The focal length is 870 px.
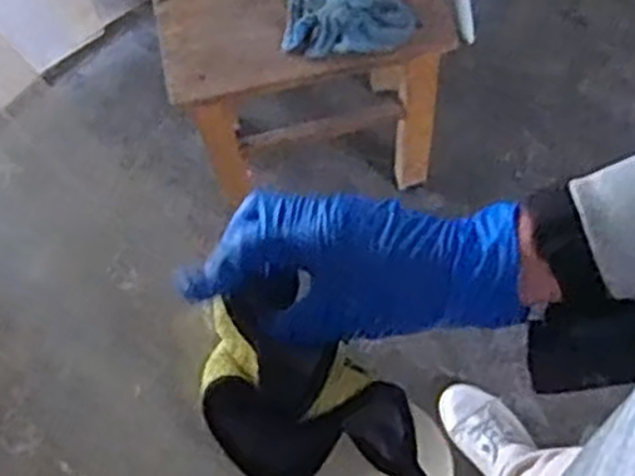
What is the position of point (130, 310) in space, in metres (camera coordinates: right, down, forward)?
(-0.312, 0.118, 1.448)

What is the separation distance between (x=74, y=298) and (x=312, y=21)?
2.177 ft

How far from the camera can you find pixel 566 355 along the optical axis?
42.3 centimetres

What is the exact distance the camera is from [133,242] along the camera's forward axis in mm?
1438

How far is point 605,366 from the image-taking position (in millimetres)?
422

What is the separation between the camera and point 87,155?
4.707ft

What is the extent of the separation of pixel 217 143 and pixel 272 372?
1042 millimetres

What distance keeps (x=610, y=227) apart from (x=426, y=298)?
9.1 cm

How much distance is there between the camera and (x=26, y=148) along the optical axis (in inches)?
55.11

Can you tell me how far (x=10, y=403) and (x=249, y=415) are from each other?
1.076 metres

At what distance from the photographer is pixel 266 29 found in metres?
1.054

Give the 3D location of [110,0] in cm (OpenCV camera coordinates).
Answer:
(-37.6, -43.1, 153.8)

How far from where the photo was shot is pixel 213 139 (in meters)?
1.455

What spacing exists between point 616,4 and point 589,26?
68mm

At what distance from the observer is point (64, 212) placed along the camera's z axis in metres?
1.410

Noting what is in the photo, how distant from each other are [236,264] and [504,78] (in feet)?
3.885

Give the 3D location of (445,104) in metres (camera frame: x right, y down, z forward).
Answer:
(0.218, -0.231, 1.486)

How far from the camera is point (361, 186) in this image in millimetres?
1445
